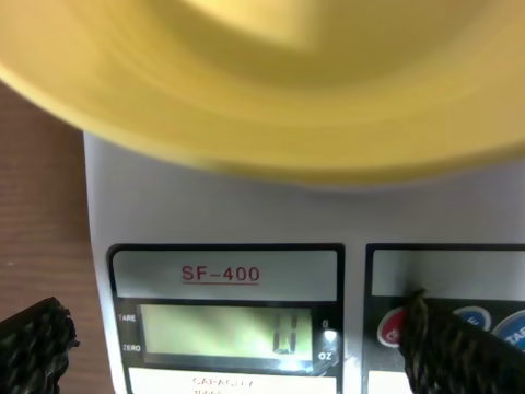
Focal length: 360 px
Prompt: Give the horizontal offset in the image from the fingertips to the white scale at (226, 251). (in cm)
Response: 0.2 centimeters to the left.

Prompt: In the approach direction, what's the distance between the fingertips and the white scale at (226, 251)?
(A) 4.4 centimeters (B) 8.5 centimeters (C) 1.2 centimeters (D) 2.3 centimeters
Response: C

